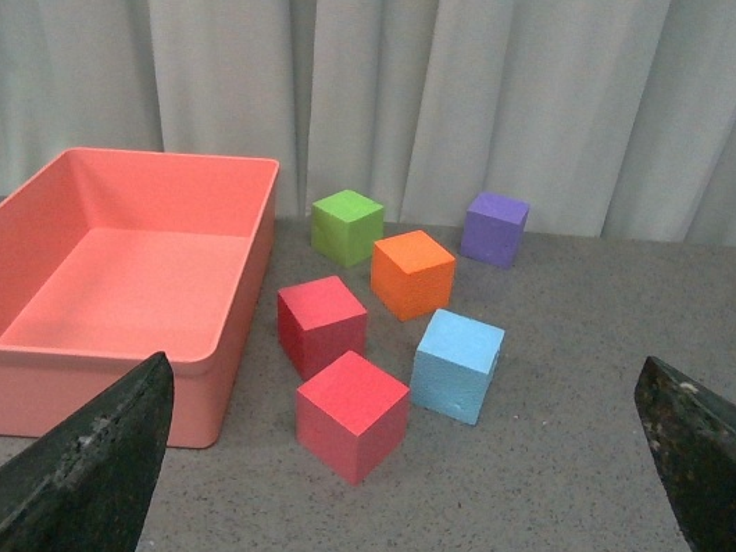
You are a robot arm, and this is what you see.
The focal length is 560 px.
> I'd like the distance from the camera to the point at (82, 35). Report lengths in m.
roughly 0.603 m
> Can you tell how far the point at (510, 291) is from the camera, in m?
roughly 0.624 m
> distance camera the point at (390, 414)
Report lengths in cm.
roughly 39.6 cm
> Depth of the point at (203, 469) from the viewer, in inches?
roughly 15.7 in
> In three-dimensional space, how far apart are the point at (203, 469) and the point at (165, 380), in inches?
roughly 13.4 in
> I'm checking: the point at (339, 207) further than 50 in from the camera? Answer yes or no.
no
